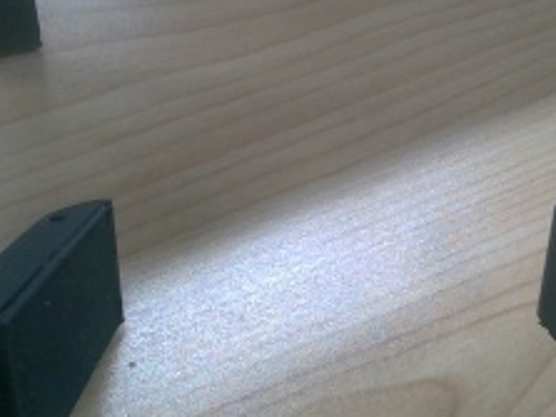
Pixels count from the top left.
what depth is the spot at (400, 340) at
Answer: 11.5 cm.
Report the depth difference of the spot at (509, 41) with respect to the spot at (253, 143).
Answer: 4.7 cm.
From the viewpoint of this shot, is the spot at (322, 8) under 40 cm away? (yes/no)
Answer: Yes.
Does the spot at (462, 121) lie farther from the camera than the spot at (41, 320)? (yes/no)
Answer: Yes.
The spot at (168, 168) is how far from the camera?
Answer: 12.6 cm.
